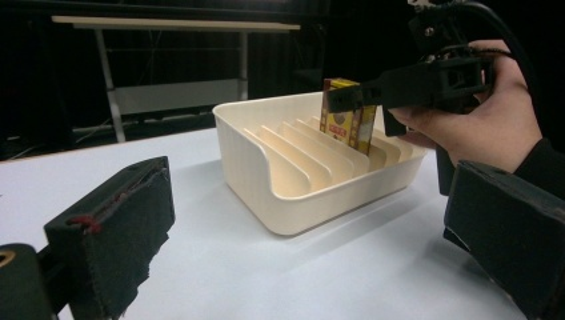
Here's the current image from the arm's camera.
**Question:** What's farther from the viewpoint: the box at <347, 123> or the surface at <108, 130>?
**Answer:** The surface at <108, 130>.

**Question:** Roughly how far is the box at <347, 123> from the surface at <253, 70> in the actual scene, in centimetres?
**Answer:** 226.5 cm.

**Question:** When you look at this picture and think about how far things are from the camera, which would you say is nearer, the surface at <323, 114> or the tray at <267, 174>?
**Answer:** The tray at <267, 174>.

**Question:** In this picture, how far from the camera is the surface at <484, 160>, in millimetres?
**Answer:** 191 mm.

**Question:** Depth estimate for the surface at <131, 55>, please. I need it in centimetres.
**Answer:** 169.0 cm.

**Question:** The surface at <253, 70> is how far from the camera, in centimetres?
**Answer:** 243.6 cm.

